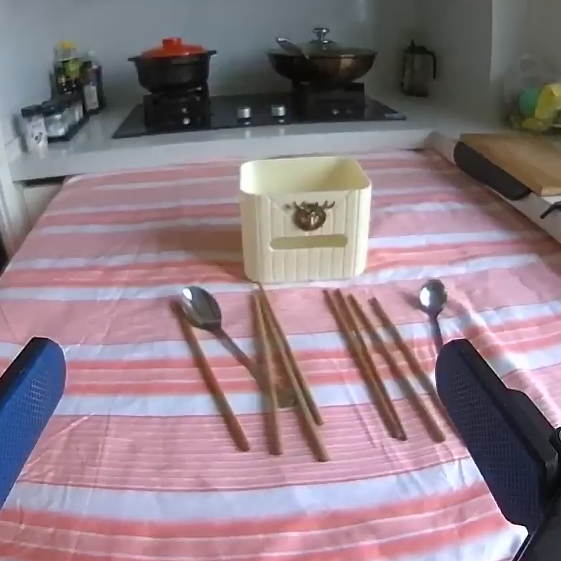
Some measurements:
width of the cream utensil holder located at 306,209: 15.6 centimetres
sensor-to-spoon located at 432,293 distance: 49.1 centimetres
measured depth of the pale wooden chopstick located at 186,329: 48.3 centimetres
